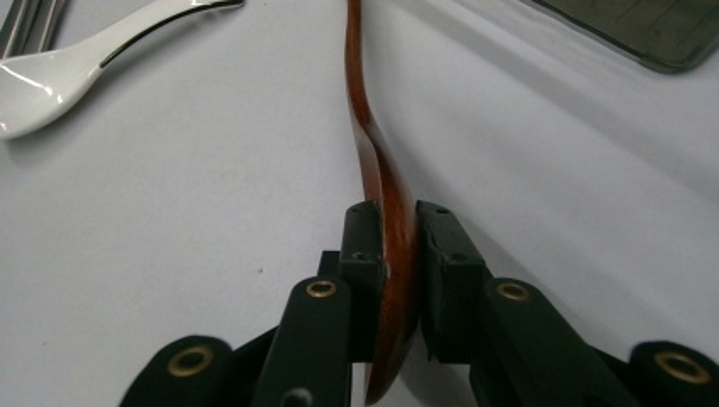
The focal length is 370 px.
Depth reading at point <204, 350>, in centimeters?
Somewhere near 5.8cm.

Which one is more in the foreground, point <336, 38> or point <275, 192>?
Point <275, 192> is closer.

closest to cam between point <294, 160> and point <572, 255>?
That would be point <572, 255>.

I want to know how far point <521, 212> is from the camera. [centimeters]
10.9cm.

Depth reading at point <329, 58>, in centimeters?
About 14.6cm from the camera.

